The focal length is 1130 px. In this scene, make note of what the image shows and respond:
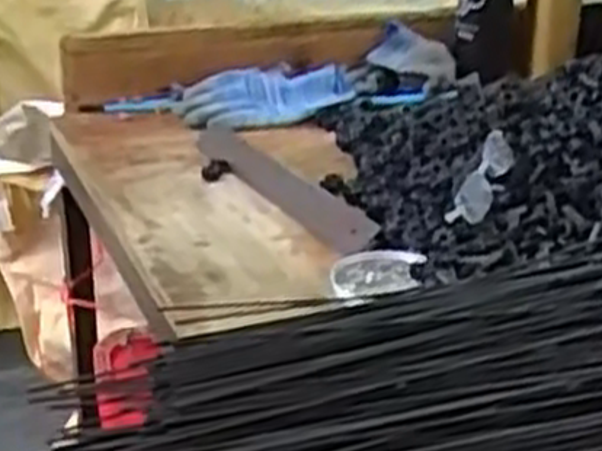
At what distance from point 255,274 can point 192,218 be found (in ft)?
0.357

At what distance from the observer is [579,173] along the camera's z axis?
38.64 inches

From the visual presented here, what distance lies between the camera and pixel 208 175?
106.9 centimetres

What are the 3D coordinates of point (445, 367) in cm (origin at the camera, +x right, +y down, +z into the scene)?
(8.4, 8.3, 66.1)

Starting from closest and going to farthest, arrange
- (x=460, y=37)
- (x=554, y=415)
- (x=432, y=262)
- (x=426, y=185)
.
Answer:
(x=554, y=415) < (x=432, y=262) < (x=426, y=185) < (x=460, y=37)

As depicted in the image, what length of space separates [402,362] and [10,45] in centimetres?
166.9

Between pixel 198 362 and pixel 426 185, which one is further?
pixel 426 185

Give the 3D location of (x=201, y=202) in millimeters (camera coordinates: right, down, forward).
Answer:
(-89, -20, 1009)

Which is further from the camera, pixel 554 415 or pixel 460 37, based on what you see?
pixel 460 37

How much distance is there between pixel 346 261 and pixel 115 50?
1.425ft

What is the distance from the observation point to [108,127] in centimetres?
121.6

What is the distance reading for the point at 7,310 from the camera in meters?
2.164

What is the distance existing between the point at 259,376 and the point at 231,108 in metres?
0.595

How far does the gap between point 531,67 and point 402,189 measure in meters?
0.433

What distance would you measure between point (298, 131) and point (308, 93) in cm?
7.3

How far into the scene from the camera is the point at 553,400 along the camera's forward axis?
64.2cm

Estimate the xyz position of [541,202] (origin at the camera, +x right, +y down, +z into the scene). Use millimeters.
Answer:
(197, -18, 948)

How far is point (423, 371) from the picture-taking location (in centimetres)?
65.8

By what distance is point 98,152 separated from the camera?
3.917 ft

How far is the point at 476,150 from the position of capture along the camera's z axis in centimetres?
101.9

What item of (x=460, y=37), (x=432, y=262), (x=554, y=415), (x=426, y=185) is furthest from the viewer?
(x=460, y=37)

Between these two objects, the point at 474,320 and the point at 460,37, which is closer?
the point at 474,320

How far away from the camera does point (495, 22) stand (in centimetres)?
133.6
